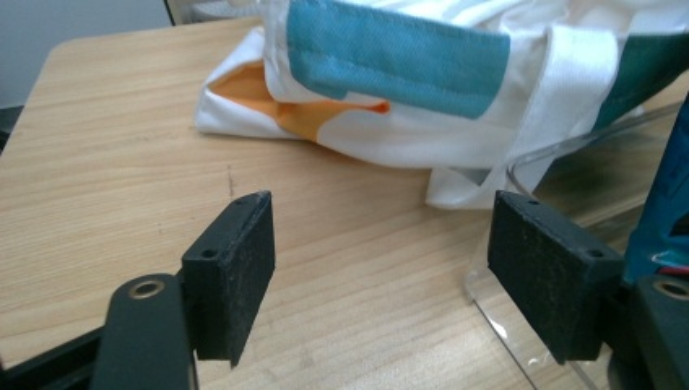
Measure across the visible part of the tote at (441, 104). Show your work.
Physical size ≈ 25.2 cm
Opposite edges: (199, 104), (637, 104)
Size in the image = 637 − 199 = 438 px
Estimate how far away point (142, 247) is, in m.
0.20
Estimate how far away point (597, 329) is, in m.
0.07
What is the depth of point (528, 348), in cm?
15.7
